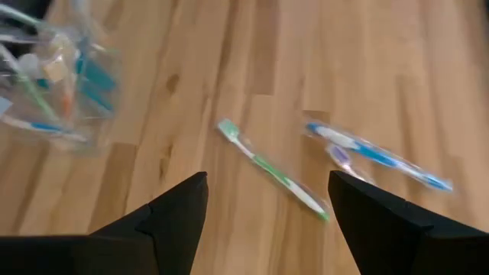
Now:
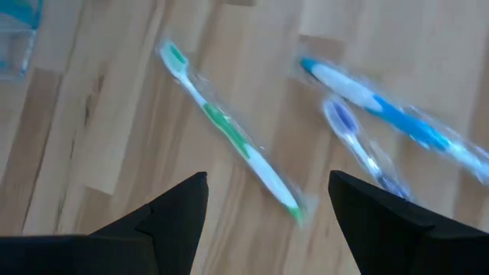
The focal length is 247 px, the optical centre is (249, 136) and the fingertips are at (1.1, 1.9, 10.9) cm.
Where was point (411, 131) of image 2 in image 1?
[376, 157]
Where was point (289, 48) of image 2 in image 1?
[298, 118]
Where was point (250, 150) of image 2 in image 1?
[288, 180]
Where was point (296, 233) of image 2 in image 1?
[327, 229]
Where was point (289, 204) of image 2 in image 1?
[318, 211]
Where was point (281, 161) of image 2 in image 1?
[308, 185]
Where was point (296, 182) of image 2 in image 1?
[319, 195]
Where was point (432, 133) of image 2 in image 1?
[386, 157]
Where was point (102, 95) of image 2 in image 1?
[172, 158]
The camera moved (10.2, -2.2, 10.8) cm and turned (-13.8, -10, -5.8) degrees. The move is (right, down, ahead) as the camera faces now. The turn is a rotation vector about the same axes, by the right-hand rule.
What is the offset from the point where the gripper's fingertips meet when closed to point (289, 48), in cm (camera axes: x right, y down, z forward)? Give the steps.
Same point in image 1: (298, 118)
Lens distortion: small
With the camera's turn undone = (298, 118) rotated by (13.8, 10, 5.8) degrees = (354, 61)
Disparity in x = 354 − 289 = 65 px
Pixels from centre = 354 − 249 = 105 px
Depth = (focal length × move right − pixels from centre × move ahead) ÷ disparity = (247 × 10.2 − 105 × 10.8) ÷ 65 = (2519.4 − 1134) ÷ 65 = 1385.4 ÷ 65 = 21.3 cm
Right of the camera = (x − centre x) × depth ÷ focal length = (289 − 249) × 21.3 ÷ 247 = 3.4 cm
Down from the camera = (y − centre y) × depth ÷ focal length = (48 − 136) × 21.3 ÷ 247 = -7.6 cm
Offset = (right, down, depth) − fingertips = (3.4, -7.6, 21.3) − (1.1, 1.9, 10.9) = (2.3, -9.5, 10.4) cm
Between the fingers? no
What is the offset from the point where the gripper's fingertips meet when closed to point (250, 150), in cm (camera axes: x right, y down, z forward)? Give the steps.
Same point in image 1: (288, 180)
Lens distortion: small
With the camera's turn undone = (288, 180) rotated by (13.8, 10, 5.8) degrees = (331, 127)
Disparity in x = 331 − 250 = 81 px
Pixels from centre = 331 − 249 = 82 px
Depth = (focal length × move right − pixels from centre × move ahead) ÷ disparity = (247 × 10.2 − 82 × 10.8) ÷ 81 = (2519.4 − 885.6) ÷ 81 = 1633.8 ÷ 81 = 20.2 cm
Right of the camera = (x − centre x) × depth ÷ focal length = (250 − 249) × 20.2 ÷ 247 = 0.1 cm
Down from the camera = (y − centre y) × depth ÷ focal length = (150 − 136) × 20.2 ÷ 247 = 1.1 cm
Offset = (right, down, depth) − fingertips = (0.1, 1.1, 20.2) − (1.1, 1.9, 10.9) = (-1.0, -0.8, 9.3) cm
Between the fingers? no
